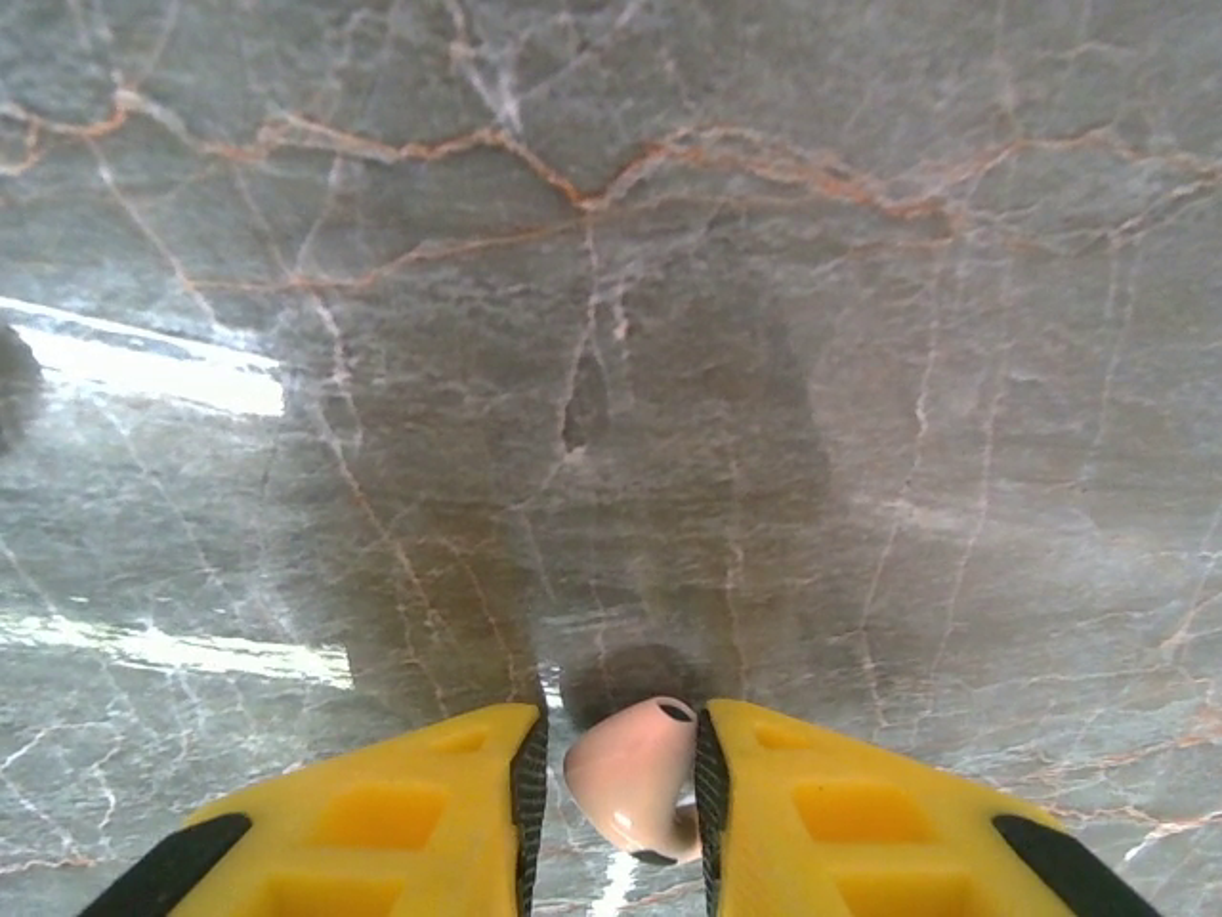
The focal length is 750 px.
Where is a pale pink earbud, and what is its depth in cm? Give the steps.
Location: (634, 776)
Edges: (566, 782), (690, 778)
Span in the image = sqrt((690 - 566)^2 + (782 - 778)^2) = 124 px
Actual span: about 1.5 cm
Depth = focal length * actual span / span in the image = 750 * 1.5 / 124 = 9.1 cm
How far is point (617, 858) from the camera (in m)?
0.109
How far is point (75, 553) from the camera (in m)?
0.071
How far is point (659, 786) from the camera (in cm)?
8.7
